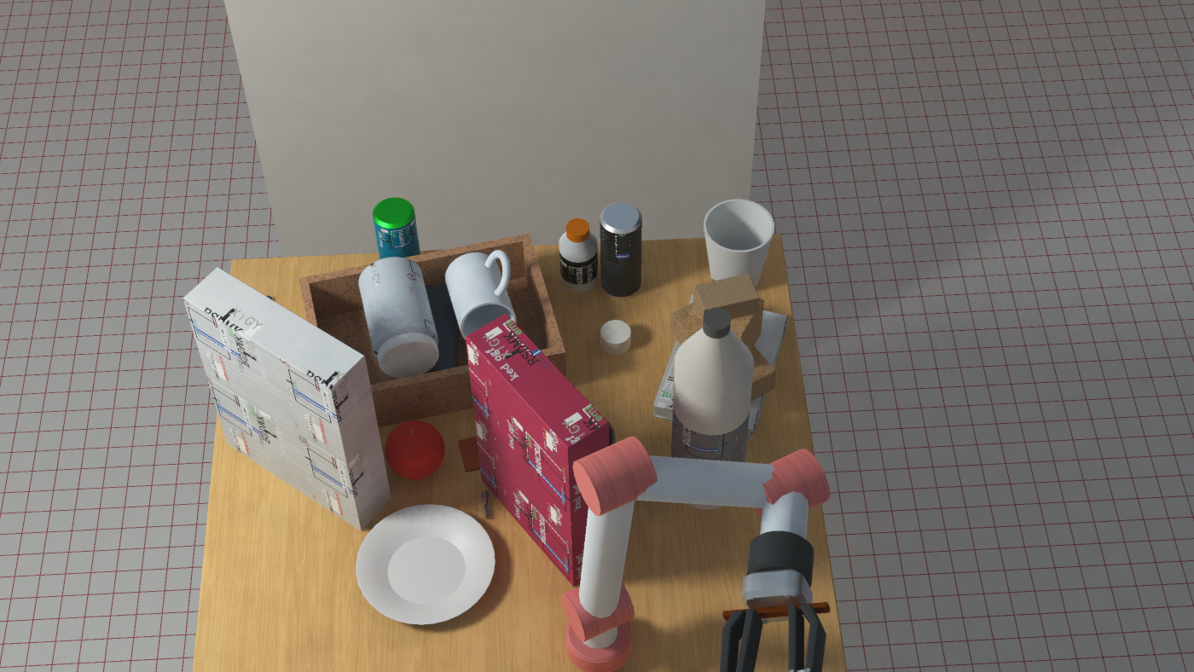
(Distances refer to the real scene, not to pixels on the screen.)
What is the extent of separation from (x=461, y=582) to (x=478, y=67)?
2.825 feet

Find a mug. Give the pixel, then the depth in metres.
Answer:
[479,289], 2.230 metres

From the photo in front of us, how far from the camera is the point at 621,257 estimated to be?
2307mm

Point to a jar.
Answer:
[399,317]

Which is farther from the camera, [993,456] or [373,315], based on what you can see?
[993,456]

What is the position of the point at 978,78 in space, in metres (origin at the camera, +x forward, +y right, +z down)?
(3.811, 0.799, -0.539)

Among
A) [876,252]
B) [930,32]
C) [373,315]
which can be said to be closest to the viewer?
[373,315]

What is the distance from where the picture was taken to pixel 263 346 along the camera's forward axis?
1.972 meters

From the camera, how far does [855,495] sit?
3.177 m

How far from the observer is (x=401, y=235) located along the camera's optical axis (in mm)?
2296

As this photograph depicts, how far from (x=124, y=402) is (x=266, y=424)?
1.295 meters

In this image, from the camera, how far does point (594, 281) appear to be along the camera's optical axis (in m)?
2.384

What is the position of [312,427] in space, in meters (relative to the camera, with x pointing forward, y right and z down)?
(2.038, -0.319, 0.103)

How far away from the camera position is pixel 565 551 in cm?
206.6

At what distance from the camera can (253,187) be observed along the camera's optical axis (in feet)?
11.960

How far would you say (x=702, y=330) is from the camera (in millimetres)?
1970

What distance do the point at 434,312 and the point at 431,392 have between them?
128 millimetres

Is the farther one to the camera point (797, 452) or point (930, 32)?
point (930, 32)

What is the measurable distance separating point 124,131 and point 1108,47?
207.0 centimetres
